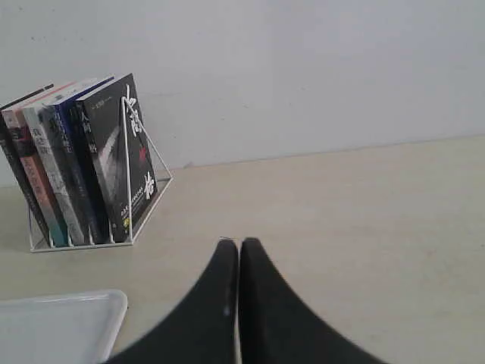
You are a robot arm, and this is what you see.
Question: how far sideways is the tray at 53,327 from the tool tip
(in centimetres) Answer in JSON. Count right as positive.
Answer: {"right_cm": -19.6}

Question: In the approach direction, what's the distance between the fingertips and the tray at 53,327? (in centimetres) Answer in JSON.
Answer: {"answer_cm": 21.7}

